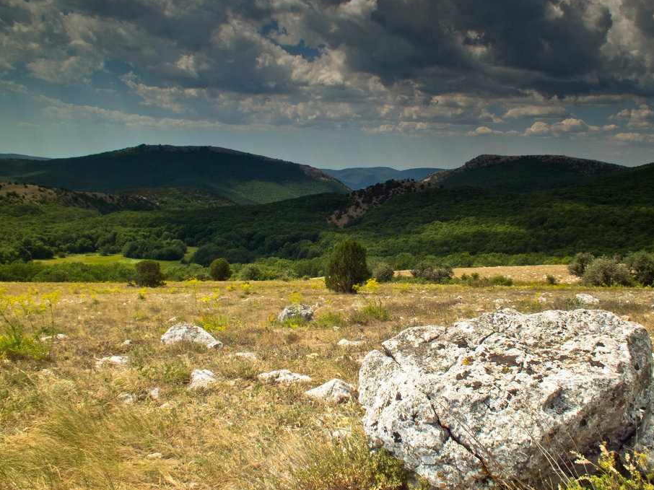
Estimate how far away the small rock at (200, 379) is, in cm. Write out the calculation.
Edge pixels: (190, 379), (215, 379)
Real size ~ 33.3 cm
Size in the image = 215 - 190 = 25 px
Focal length ~ 350 px
Depth = focal length * real size / size in the image = 350 * 33.3 / 25 = 466.2 cm
